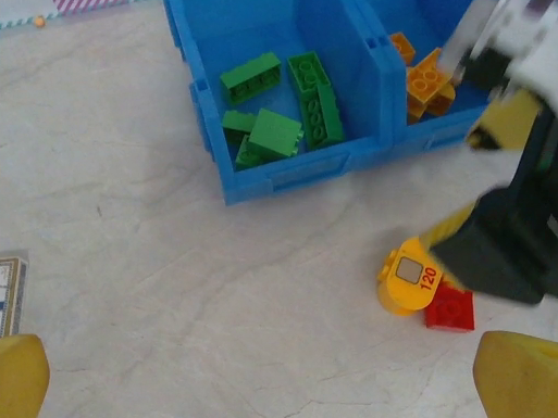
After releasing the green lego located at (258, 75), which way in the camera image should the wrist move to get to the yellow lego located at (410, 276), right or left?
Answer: right
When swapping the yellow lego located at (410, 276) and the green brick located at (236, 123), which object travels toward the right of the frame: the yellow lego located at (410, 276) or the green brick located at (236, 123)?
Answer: the green brick
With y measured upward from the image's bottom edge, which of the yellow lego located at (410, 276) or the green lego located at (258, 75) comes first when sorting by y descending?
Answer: the green lego
